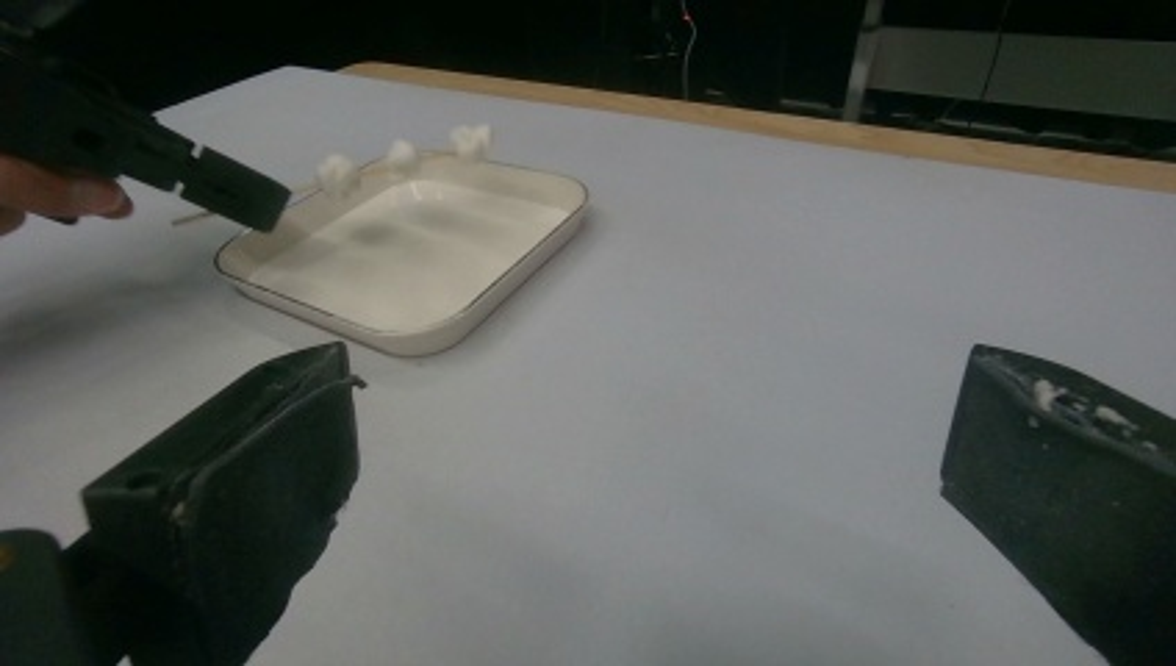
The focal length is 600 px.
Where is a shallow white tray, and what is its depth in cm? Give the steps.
Location: (395, 262)
Endpoints: (291, 315), (566, 177)
Span in pixels = sqrt((566 - 291)**2 + (315 - 177)**2) = 308 px
Actual span ~ 15.8 cm
Distance = focal length * actual span / span in pixels = 600 * 15.8 / 308 = 30.8 cm
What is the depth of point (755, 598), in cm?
16.6
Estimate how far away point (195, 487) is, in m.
0.058
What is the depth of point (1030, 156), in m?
0.382
